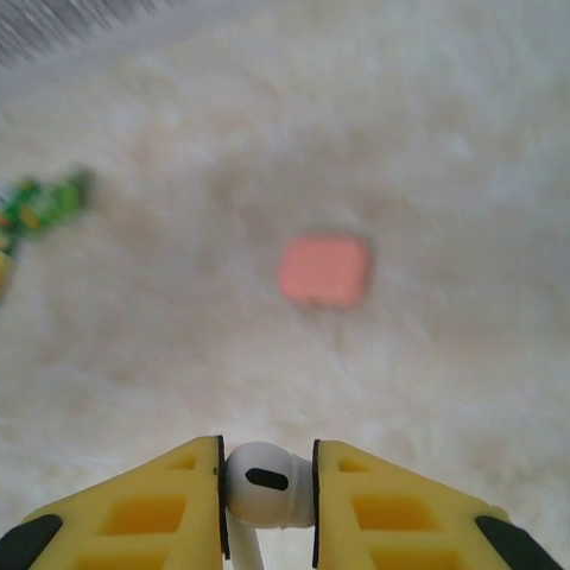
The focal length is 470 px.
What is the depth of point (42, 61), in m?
0.550
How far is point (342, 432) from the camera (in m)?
0.271
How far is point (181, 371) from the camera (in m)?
0.333
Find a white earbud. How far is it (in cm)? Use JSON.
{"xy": [270, 481], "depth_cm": 8.3}
